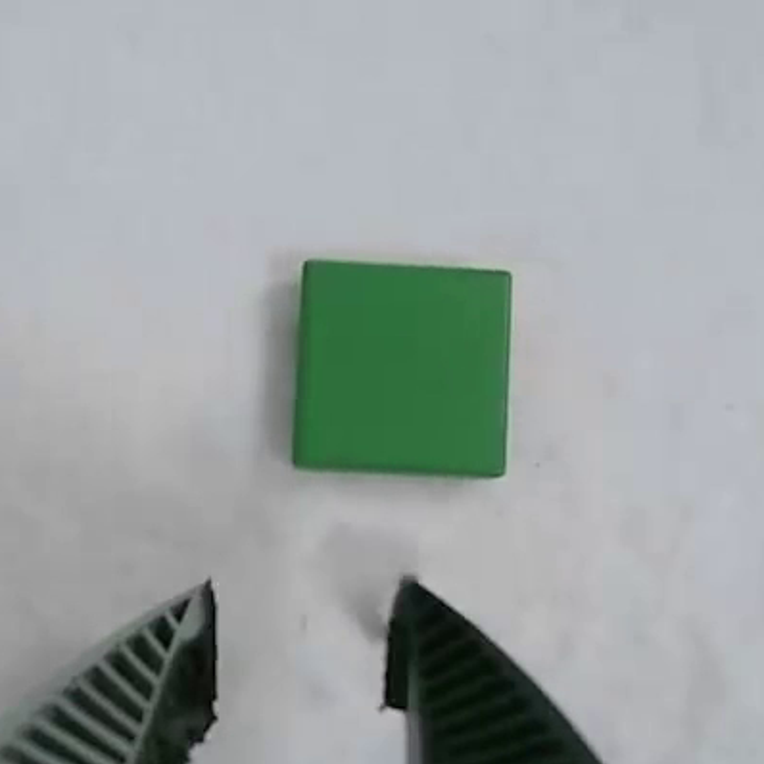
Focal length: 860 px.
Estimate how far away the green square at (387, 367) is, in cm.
13.9
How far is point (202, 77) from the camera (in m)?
0.160
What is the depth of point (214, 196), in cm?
15.7
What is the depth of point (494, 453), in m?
0.141
